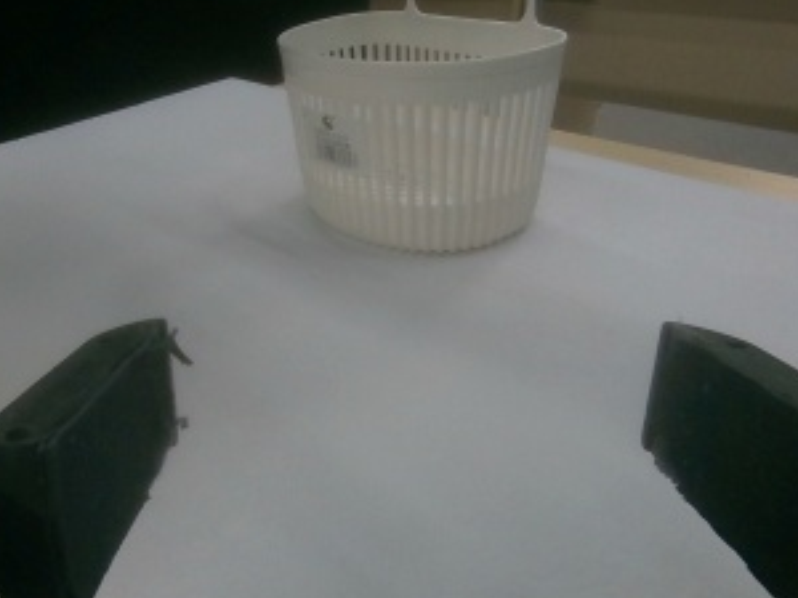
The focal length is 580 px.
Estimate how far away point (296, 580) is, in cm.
17.3
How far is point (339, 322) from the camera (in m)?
0.274
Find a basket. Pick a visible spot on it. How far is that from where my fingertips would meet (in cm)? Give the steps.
Where the fingertips would meet: at (401, 341), depth ≈ 11.2 cm
Basket: at (418, 131), depth ≈ 28.2 cm
Ahead = object depth - fingertip depth = 28.2 - 11.2 = 17.0 cm
Right of the fingertips ≈ 2.2 cm
Down from the fingertips ≈ -9.2 cm
Straight-line distance = √(ahead² + right² + down²) = √(17.0² + 2.2² + (-9.2)²) = 19.5 cm
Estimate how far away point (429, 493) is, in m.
0.197
